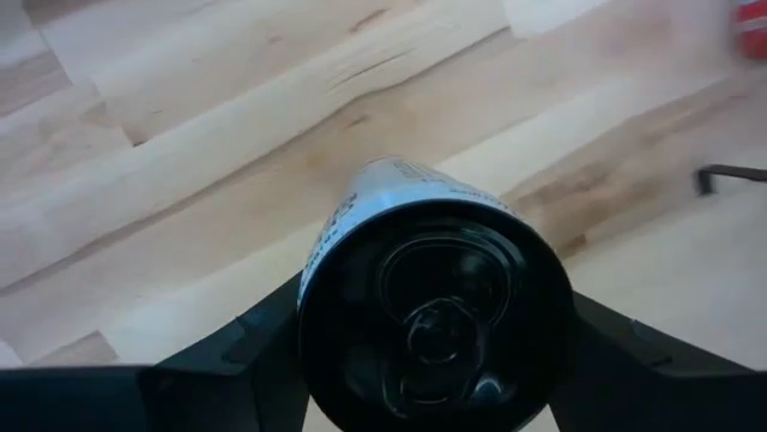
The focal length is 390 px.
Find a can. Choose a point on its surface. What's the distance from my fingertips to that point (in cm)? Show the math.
Where the fingertips would meet: pixel (422, 287), depth ≈ 11.0 cm
Can: pixel (435, 293), depth ≈ 8.1 cm
Ahead = object depth - fingertip depth = 8.1 - 11.0 = -2.9 cm
Right of the fingertips ≈ 0.0 cm
Down from the fingertips ≈ -0.4 cm
Straight-line distance = √(ahead² + right² + down²) = √((-2.9)² + 0.0² + (-0.4)²) = 2.9 cm
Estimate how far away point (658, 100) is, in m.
0.26
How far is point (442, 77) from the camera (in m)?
0.24
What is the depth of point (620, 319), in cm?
7.5
